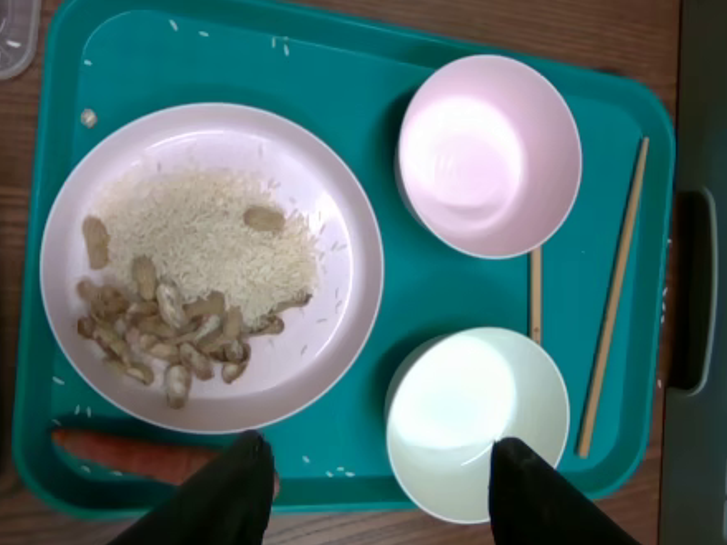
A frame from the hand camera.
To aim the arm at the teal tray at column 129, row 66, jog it 6 in left and 2 in up.
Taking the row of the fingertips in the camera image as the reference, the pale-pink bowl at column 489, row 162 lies above it.
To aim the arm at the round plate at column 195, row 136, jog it 4 in left and 0 in up.
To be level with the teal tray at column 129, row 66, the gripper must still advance 10 in.
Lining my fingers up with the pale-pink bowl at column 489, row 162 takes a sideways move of 3 in right.
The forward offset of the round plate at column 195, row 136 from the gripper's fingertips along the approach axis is 9 in.
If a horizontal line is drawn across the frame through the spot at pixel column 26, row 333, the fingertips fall below it.
